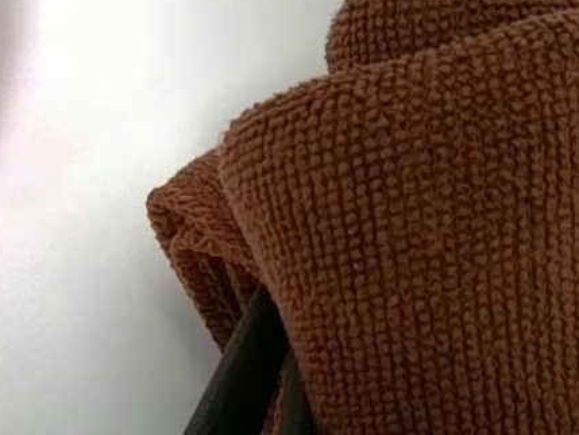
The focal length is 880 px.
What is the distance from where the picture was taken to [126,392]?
169 millimetres

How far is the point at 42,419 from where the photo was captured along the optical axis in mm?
166

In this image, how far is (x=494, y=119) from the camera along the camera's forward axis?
3.42 inches

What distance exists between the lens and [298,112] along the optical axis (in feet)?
0.300

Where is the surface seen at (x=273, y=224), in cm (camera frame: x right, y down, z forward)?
(-0.1, 0.1, 9.6)

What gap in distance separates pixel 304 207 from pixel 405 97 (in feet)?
0.050

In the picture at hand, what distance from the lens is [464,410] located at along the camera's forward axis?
0.092 meters

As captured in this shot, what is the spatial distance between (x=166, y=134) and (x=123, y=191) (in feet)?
0.047

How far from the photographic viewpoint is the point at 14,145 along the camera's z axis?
0.174 meters

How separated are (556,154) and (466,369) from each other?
24mm

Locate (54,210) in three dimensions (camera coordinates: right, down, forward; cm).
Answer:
(-4.3, -0.1, 17.3)

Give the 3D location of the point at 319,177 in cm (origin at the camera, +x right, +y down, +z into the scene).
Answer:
(0.3, -0.4, 9.1)

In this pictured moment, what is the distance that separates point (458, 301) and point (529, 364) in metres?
0.010

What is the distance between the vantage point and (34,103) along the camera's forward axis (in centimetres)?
17.6

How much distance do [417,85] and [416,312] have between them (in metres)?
0.023

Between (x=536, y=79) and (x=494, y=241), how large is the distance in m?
0.017

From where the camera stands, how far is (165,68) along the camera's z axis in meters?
0.182

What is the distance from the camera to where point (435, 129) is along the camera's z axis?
0.288 ft
